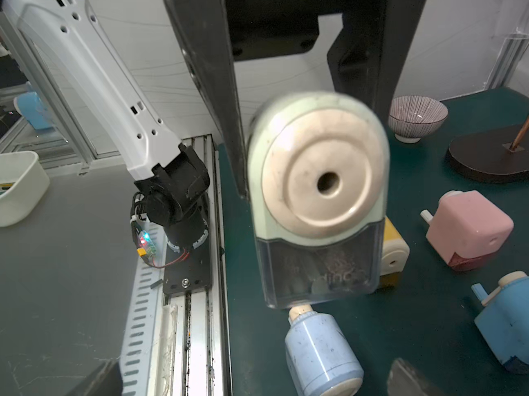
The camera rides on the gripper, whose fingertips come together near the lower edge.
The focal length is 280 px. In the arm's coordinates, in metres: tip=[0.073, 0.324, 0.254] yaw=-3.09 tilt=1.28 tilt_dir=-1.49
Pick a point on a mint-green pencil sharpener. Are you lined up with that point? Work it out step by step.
Mint-green pencil sharpener: pixel (316, 186)
Going straight down, the gripper lands: below the picture
Error right in the picture ≈ 0.025 m
Error up in the picture ≈ 0.041 m
Picture right, in the arm's axes = (cos(yaw), sin(yaw)) = (cos(-3.09), sin(-3.09)) = (-0.999, -0.052)
Picture up, in the arm's axes = (-sin(yaw), cos(yaw)) = (0.052, -0.999)
Move = error right × picture right + error up × picture up = 0.025 × (-0.999, -0.052) + 0.041 × (0.052, -0.999) = (-0.023, -0.042) m
New position = tip + move = (0.073, 0.324) + (-0.023, -0.042) = (0.050, 0.282) m
Distance to move = √((-0.023)² + (-0.042)²) = 0.048 m
Lined up (within 0.02 m)? 0.048 ≥ 0.02, so no
